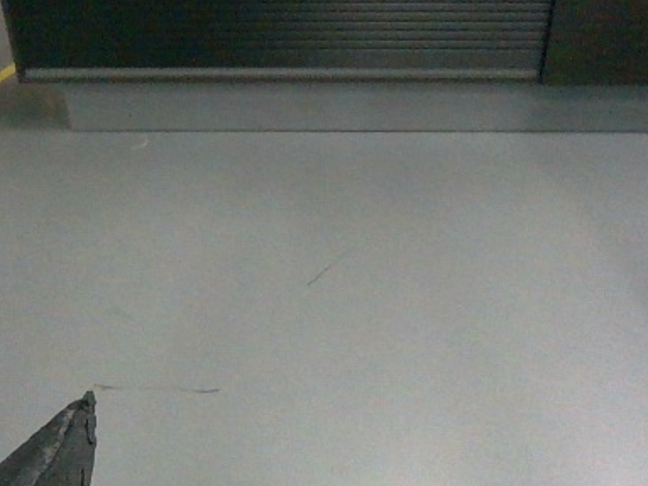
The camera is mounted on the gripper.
<question>Work out how far the point at (205, 405) is from the camera's viewpoint. (in m) Round it. Reply in plain English.</question>
<answer>1.0 m from the camera.</answer>
<question>In this photo, does the point at (493, 41) lie less than 2.8 m from the point the shot was taken from? Write 1 for yes and 0 for no.</question>
<answer>1</answer>
<question>Depth reading at the point at (420, 44)? (in m) Round it. Reply in plain English.</question>
<answer>Somewhere near 1.7 m.</answer>
<question>Distance from the point at (366, 16) to the point at (205, 405)? (in m) Round it. Reply in plain English.</question>
<answer>Approximately 1.1 m.</answer>
<question>The point at (420, 44) is how far from the point at (535, 53)? (in m) Round it. Reply in plain English.</question>
<answer>approx 0.3 m</answer>
<question>Give me the range from the camera to the point at (476, 60). (in m) Round it. Reply in plain English.</question>
<answer>I'd say 1.7 m.</answer>
<question>How far back from the lens is the point at (535, 53)? (in m) Round it. Reply in plain English.</question>
<answer>1.7 m.</answer>
<question>Looking at this photo, what's the depth of the point at (366, 16)? (in m) Round it. Reply in plain English.</question>
<answer>The camera is 1.6 m from the point at (366, 16).</answer>
